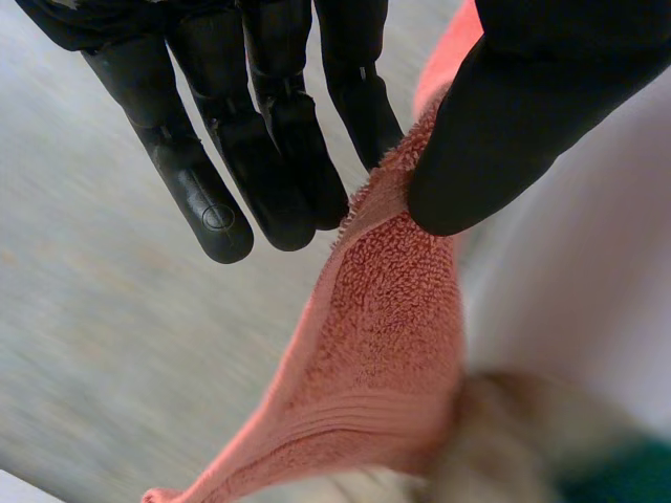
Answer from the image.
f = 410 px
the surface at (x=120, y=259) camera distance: 552mm
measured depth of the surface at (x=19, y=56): 542mm
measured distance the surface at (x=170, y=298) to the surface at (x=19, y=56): 377mm
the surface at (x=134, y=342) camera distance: 551mm
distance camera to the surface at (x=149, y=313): 556mm
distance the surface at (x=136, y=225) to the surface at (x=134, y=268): 59mm
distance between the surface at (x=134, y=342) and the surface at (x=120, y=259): 114mm
